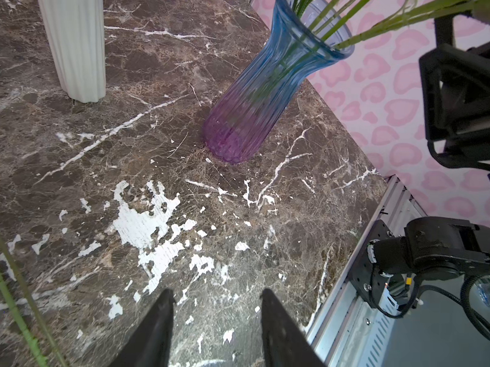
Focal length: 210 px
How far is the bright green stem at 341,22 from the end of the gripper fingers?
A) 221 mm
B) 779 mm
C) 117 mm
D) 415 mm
A) 221 mm
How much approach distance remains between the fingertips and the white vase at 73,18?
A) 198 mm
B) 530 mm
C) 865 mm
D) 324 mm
A) 198 mm
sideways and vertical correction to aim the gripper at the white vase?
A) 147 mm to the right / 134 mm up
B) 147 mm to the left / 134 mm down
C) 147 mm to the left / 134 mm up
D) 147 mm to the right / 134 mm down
C) 147 mm to the left / 134 mm up
